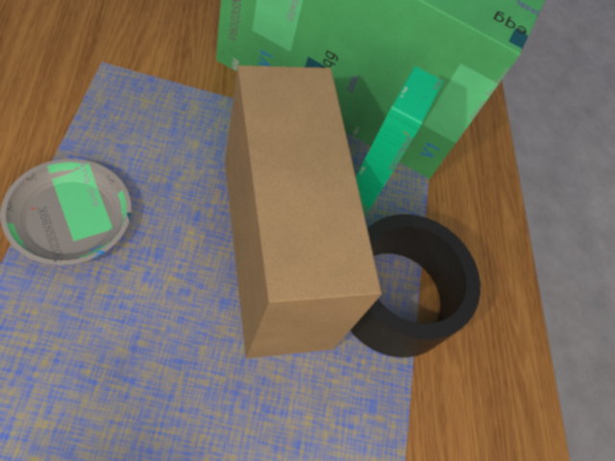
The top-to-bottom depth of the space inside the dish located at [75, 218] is 1.1 cm.
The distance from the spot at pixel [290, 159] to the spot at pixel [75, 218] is 18.2 cm.
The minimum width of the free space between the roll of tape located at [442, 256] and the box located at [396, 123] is 1.1 cm.
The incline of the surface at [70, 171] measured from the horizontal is 45°.
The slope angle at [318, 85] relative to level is 0°.
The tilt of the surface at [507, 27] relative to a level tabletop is 0°.
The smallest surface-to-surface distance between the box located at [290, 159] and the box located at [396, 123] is 1.7 cm.
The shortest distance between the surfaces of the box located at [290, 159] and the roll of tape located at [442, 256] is 1.0 cm.
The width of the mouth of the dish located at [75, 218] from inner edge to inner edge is 8.2 cm.
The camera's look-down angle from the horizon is 60°.
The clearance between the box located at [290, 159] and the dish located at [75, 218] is 7.5 cm.
